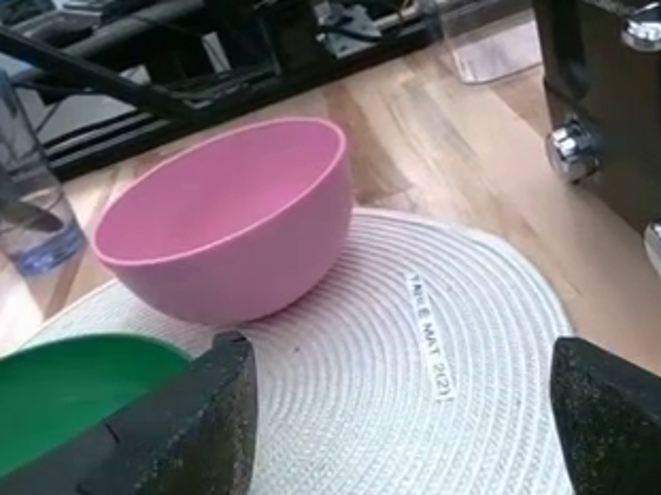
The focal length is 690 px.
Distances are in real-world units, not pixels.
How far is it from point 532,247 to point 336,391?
0.131m

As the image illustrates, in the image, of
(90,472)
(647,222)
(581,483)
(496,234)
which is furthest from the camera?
(496,234)

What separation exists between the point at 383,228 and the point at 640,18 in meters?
0.213

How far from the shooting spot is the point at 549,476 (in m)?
0.249

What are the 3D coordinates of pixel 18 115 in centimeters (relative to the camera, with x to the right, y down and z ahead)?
(-23.2, -9.8, 51.3)

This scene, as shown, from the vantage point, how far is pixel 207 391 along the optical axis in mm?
83

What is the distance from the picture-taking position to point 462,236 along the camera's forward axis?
0.391m

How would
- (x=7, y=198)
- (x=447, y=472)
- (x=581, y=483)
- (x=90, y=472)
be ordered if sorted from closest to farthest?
(x=90, y=472) < (x=581, y=483) < (x=447, y=472) < (x=7, y=198)

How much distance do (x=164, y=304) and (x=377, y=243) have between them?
12.8 centimetres

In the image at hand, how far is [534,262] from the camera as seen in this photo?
0.354 meters

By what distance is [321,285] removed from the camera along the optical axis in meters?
0.397

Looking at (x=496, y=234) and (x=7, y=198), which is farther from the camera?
(x=7, y=198)

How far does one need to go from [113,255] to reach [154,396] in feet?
1.071

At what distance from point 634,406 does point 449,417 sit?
0.214 meters

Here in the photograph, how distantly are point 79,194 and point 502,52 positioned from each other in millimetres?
450

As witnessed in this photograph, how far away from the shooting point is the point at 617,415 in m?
0.084

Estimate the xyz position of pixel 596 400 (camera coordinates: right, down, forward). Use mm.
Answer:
(35, 20, 89)

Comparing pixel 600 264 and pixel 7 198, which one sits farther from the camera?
pixel 7 198

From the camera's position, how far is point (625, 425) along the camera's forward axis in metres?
0.082

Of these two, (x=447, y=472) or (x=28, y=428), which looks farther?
(x=28, y=428)

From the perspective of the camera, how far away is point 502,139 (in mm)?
486

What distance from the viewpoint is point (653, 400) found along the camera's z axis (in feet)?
0.266

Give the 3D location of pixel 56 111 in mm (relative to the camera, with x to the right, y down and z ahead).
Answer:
(-367, -182, 927)
